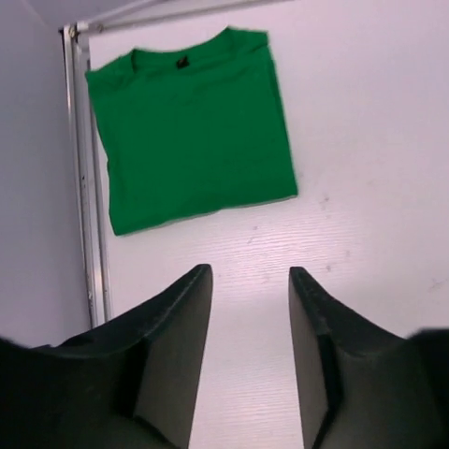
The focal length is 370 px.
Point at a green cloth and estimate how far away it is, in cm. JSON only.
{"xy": [191, 125], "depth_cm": 46.8}
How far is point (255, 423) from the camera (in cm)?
43.1
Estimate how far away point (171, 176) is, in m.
0.463
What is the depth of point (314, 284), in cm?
11.8
